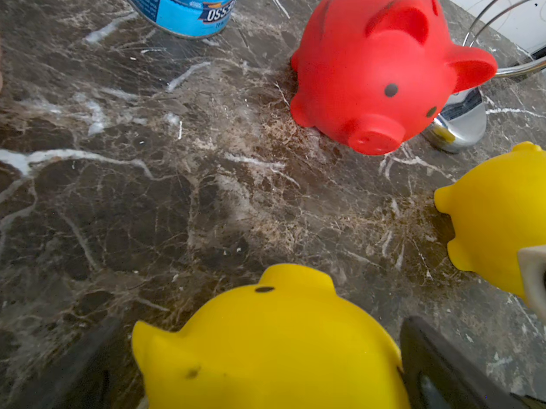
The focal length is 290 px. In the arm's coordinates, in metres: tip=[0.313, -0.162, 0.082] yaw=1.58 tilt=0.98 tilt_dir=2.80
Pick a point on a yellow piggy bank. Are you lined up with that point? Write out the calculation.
Yellow piggy bank: at (528, 200)
Where the gripper would land if it went straight down: (195, 325)
Error right in the image: about 0.222 m
Error up in the image: about 0.075 m
Image right, in the arm's axes = (cos(yaw), sin(yaw)) = (cos(1.58), sin(1.58)) = (-0.009, 1.000)
Image up, in the arm's axes = (-sin(yaw), cos(yaw)) = (-1.000, -0.009)
Move = error right * image right + error up * image up = 0.222 * (-0.009, 1.000) + 0.075 * (-1.000, -0.009) = (-0.077, 0.221) m
Goal = tip + move = (0.313, -0.162) + (-0.077, 0.221) = (0.236, 0.059) m
Length of the move = sqrt((-0.077)^2 + 0.221^2) = 0.234 m
Lined up (within 0.02 m)? 0.234 >= 0.02, so no
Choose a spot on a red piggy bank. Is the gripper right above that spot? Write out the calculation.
Red piggy bank: at (380, 64)
Where the gripper would land if it went straight down: (195, 325)
Error right in the image: about 0.071 m
Error up in the image: about 0.125 m
Image right, in the arm's axes = (cos(yaw), sin(yaw)) = (cos(1.58), sin(1.58)) = (-0.009, 1.000)
Image up, in the arm's axes = (-sin(yaw), cos(yaw)) = (-1.000, -0.009)
Move = error right * image right + error up * image up = 0.071 * (-0.009, 1.000) + 0.125 * (-1.000, -0.009) = (-0.126, 0.070) m
Goal = tip + move = (0.313, -0.162) + (-0.126, 0.070) = (0.187, -0.092) m
Length of the move = sqrt((-0.126)^2 + 0.070^2) = 0.144 m
Lined up (within 0.02 m)? 0.144 >= 0.02, so no
